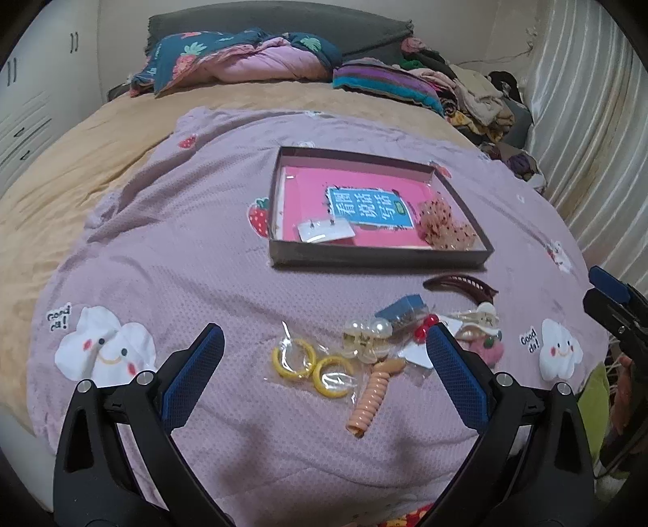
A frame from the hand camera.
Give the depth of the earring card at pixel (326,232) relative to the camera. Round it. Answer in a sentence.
I'd estimate 0.30 meters.
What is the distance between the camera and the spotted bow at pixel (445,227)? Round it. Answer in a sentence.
The depth is 0.33 meters.
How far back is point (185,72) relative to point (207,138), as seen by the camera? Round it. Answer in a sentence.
The gap is 0.35 meters.
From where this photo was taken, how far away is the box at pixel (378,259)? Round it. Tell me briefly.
Somewhere near 0.28 meters.
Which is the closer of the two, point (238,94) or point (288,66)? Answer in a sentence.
Point (238,94) is nearer the lens.
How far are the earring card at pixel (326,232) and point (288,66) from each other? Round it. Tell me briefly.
Estimated: 1.16 meters.
